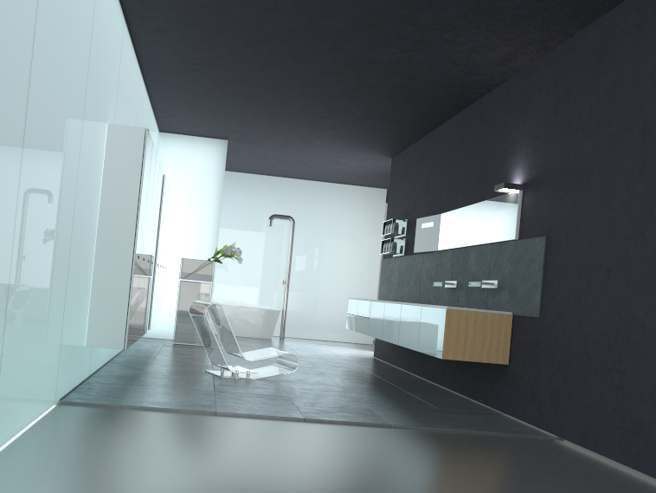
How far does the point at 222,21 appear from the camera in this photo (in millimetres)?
7975

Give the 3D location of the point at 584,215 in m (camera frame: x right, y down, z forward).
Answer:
(2.28, -0.27, 6.91)

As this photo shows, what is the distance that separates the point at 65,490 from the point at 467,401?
599cm

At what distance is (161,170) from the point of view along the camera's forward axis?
1002 centimetres

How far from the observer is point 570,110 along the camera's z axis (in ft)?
24.3

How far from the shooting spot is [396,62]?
885 centimetres

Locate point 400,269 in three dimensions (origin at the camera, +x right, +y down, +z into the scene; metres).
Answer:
(1.23, 0.40, 13.11)

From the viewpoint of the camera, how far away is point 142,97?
10650 mm

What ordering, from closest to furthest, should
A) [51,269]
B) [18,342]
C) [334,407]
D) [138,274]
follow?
[18,342] < [51,269] < [334,407] < [138,274]

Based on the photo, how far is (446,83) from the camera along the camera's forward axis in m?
9.49

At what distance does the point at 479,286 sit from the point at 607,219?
243cm

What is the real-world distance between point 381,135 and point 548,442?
23.3 ft

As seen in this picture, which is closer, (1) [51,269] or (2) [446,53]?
(1) [51,269]

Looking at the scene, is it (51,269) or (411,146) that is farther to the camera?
(411,146)

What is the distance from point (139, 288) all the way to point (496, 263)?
403 cm

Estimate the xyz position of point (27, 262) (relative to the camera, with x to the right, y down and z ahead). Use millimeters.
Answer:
(-1879, 103, 4742)

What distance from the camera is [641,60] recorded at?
6268 mm

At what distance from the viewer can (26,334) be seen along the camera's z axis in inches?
192

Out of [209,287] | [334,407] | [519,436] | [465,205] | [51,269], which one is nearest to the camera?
[51,269]

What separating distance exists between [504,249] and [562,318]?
1.67m

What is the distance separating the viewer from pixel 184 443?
204 inches

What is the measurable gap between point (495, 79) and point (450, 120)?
6.89 feet

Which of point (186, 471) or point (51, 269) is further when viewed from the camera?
point (51, 269)
